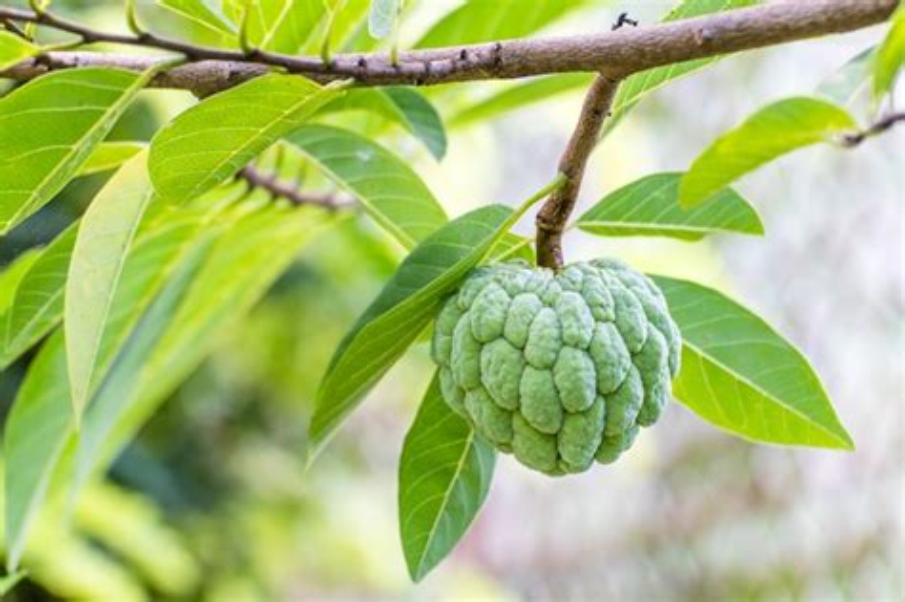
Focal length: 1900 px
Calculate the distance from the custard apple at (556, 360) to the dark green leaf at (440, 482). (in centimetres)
Around 9.8 cm, point to point.

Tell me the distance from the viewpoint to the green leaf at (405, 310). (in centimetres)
The camera is 61.2 cm from the green leaf at (405, 310).

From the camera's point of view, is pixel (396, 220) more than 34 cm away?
yes

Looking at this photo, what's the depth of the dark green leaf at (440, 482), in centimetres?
67.1 cm.

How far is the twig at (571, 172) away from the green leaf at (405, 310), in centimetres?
I'd say 6.9 cm.

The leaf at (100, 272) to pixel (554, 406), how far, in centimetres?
15.5 cm

